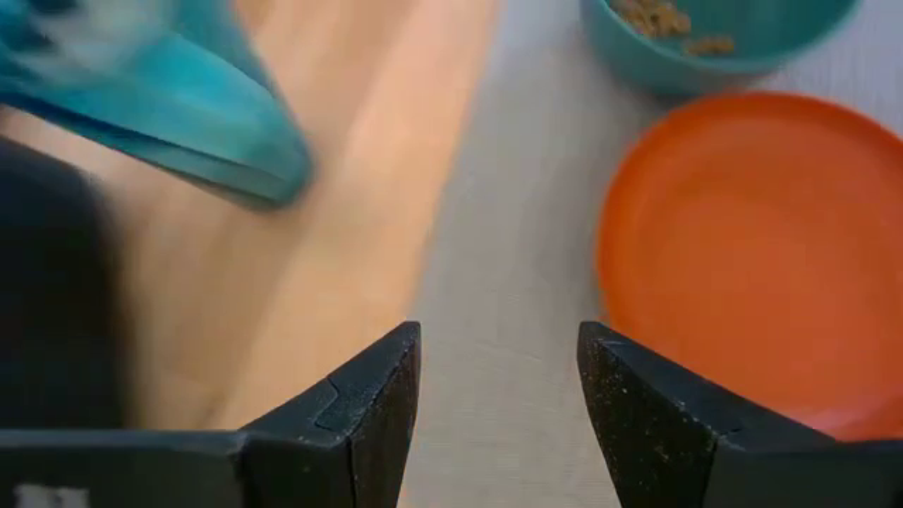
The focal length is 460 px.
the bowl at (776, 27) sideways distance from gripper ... right 17.8 centimetres
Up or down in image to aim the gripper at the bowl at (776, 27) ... up
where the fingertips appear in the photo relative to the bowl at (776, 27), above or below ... below
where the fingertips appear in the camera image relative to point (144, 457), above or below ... above
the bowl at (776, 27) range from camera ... 26.6 centimetres
